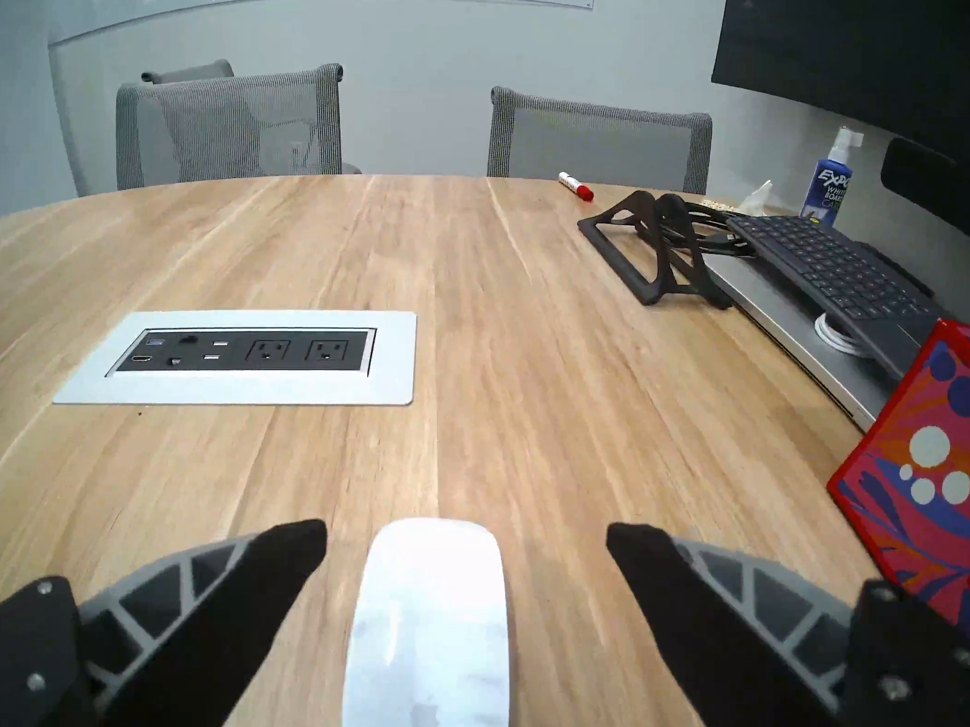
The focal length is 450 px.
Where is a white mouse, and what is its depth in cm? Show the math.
Position in the image: (430, 662)
Endpoints: (346, 658), (509, 665)
Size in the image = √((509 − 346)² + (665 − 658)²) = 163 px
Physical size ≈ 5.7 cm
Depth = focal length × physical size / size in the image = 450 × 5.7 / 163 = 15.7 cm
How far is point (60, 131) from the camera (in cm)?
178.4
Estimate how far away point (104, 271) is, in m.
0.418
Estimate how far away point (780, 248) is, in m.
0.440
